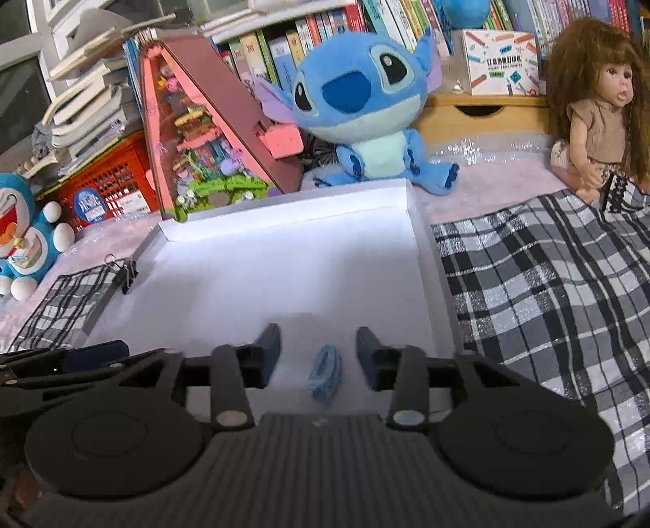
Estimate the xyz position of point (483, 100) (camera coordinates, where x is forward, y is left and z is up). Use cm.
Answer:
(32.1, -21.5, 21.1)

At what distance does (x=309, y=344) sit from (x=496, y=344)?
0.400ft

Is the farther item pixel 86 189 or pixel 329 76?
pixel 86 189

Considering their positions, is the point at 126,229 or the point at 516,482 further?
the point at 126,229

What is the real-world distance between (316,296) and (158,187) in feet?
0.838

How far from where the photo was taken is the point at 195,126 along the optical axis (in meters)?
0.302

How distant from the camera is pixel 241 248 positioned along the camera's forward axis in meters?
0.295

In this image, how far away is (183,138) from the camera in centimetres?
31.6

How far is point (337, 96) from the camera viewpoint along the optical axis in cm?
25.4

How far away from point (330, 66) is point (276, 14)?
6.57 inches

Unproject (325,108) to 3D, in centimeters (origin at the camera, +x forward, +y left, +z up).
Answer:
(26.7, -0.3, 14.5)

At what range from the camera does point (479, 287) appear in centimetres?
19.8

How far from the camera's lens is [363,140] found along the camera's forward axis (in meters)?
0.294

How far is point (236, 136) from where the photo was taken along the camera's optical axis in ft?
0.953

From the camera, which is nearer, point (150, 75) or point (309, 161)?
point (150, 75)

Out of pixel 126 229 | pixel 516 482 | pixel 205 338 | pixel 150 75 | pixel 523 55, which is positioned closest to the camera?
pixel 516 482

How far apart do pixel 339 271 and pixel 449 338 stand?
0.372ft

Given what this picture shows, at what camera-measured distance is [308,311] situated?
21.7 centimetres

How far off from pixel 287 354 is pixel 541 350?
0.164 metres

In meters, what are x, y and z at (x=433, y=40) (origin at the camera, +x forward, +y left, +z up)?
(0.271, -0.132, 0.259)

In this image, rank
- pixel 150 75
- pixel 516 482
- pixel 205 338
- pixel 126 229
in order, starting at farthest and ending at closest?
pixel 126 229, pixel 150 75, pixel 205 338, pixel 516 482

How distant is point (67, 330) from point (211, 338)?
0.743 feet

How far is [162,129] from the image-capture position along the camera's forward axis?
0.945 ft
